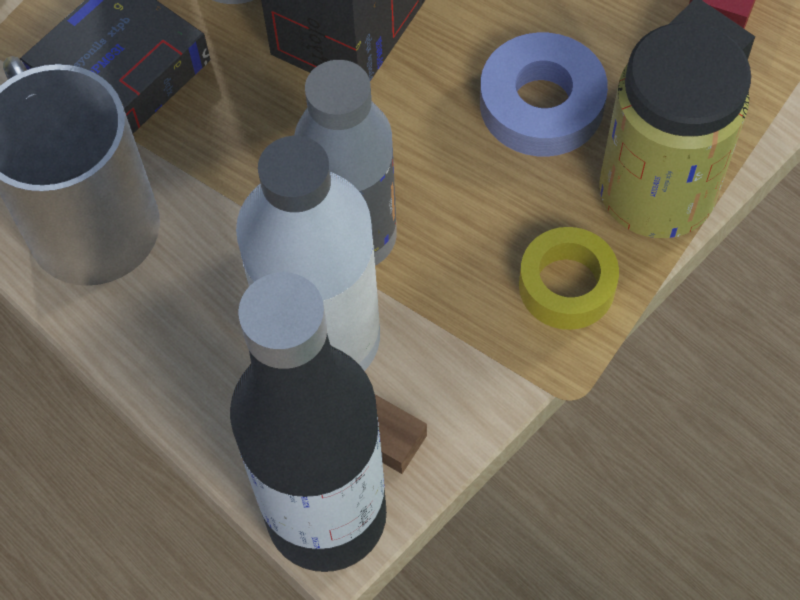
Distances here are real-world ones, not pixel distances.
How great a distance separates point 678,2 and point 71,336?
1.303 ft

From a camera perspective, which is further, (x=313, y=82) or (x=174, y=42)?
(x=174, y=42)

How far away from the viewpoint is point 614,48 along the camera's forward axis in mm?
832

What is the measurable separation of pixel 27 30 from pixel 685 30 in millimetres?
388

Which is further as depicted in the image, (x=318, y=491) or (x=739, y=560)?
(x=739, y=560)

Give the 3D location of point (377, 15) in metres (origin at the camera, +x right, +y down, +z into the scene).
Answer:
(-0.012, -0.155, 0.786)

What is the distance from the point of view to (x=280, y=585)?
1639 mm

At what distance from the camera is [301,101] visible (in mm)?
821

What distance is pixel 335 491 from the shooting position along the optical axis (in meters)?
0.599

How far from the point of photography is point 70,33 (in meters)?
0.812

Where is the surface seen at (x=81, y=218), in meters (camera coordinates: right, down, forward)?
(-0.157, -0.040, 0.711)

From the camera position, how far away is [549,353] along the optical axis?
0.749 m

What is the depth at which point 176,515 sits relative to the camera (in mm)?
1678

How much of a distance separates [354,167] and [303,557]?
18.6 cm

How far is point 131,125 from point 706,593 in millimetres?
1047

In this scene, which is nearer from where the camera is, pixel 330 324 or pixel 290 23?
pixel 330 324

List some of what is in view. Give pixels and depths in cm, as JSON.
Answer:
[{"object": "mug", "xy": [60, 147], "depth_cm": 77.2}]

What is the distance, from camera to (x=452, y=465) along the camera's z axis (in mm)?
723
